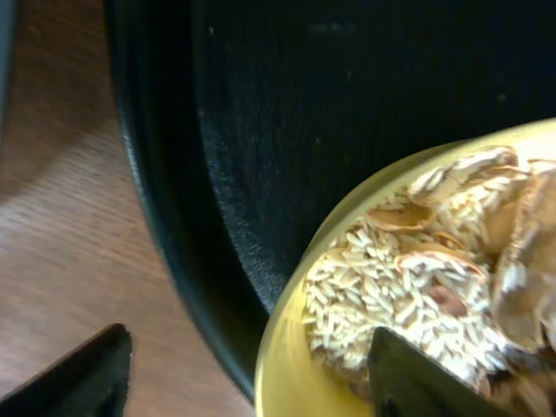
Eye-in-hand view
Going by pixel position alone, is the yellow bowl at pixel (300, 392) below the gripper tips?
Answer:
yes
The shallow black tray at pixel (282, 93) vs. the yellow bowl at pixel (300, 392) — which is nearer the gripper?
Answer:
the yellow bowl
